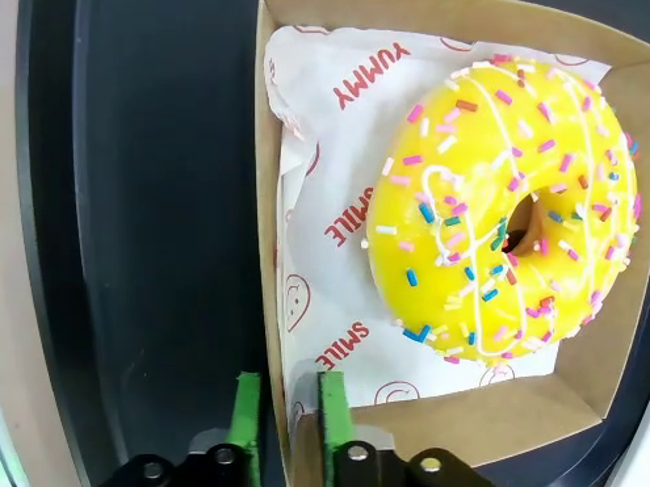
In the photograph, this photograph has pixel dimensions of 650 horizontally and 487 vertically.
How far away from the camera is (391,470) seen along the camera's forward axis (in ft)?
0.306

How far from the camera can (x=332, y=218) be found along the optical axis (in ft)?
0.448

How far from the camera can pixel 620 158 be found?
0.381 feet

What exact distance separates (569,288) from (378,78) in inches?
3.17

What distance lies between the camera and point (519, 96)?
0.110m

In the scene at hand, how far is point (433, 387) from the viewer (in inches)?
6.29

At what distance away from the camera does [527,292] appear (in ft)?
0.410

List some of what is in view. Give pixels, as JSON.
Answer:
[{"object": "black tray", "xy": [139, 192]}]

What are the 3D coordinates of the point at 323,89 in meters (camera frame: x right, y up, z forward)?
(0.000, 0.041, 0.125)

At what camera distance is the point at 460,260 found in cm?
11.6

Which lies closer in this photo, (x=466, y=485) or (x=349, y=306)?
(x=466, y=485)

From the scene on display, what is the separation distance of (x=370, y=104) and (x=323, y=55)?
0.061ft

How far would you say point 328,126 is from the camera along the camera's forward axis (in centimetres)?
12.8

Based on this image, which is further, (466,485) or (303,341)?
(303,341)

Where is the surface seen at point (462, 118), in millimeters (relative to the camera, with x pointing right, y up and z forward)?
(33, 30, 110)

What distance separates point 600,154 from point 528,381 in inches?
3.68

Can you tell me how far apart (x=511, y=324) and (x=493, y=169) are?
45 millimetres
